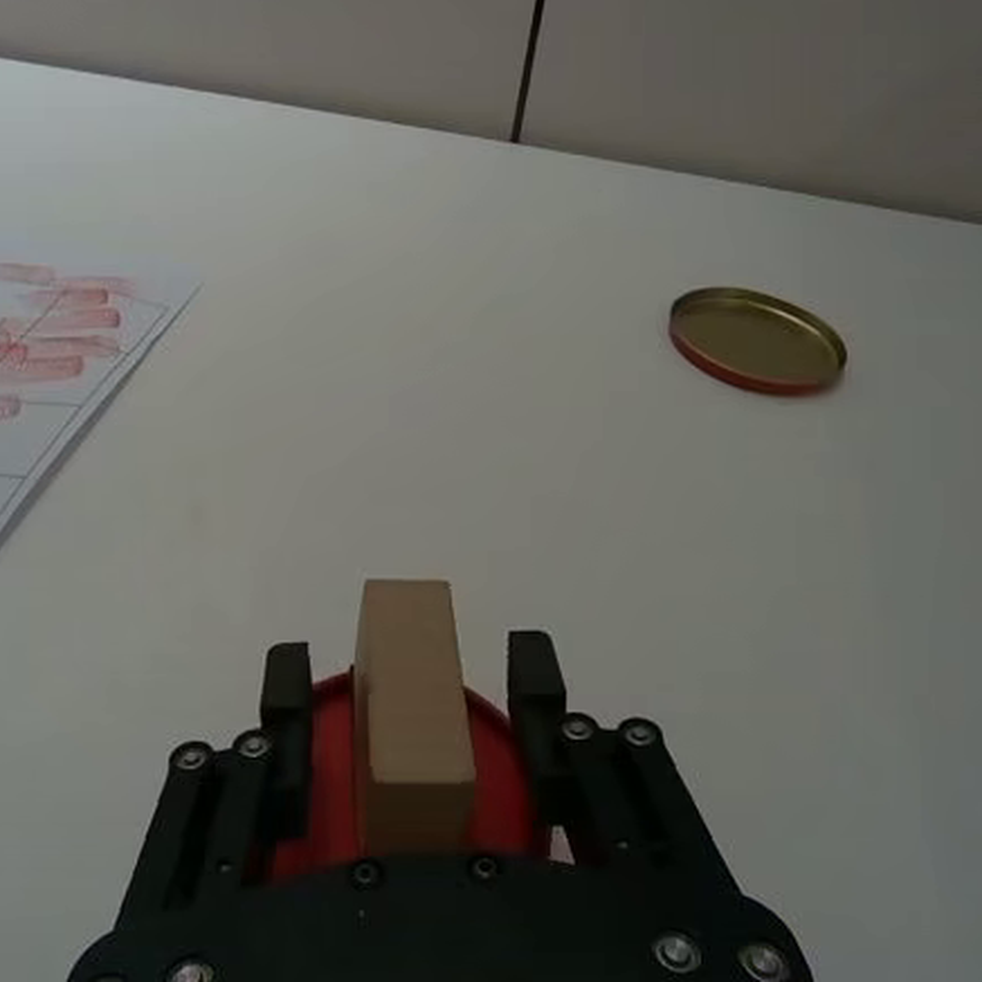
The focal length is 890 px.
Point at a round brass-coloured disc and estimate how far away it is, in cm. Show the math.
Pixel: (751, 340)
Edge pixels: (670, 313), (840, 370)
Apparent size = √((840 − 670)² + (370 − 313)²) = 179 px
Real size ≈ 6.4 cm
Distance from the camera = focal length × real size / apparent size = 890 × 6.4 / 179 = 31.8 cm
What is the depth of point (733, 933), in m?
0.10
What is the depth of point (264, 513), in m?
0.25
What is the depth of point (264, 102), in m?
0.47
